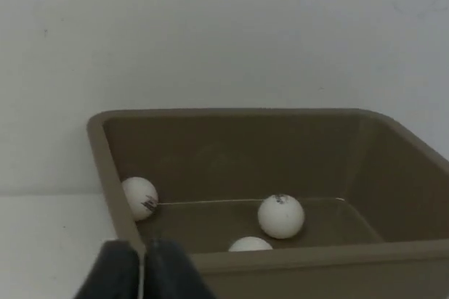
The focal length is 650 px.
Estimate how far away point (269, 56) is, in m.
0.600
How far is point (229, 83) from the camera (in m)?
0.605
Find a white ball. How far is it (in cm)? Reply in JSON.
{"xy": [280, 209], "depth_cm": 56.6}
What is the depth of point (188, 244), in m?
0.566
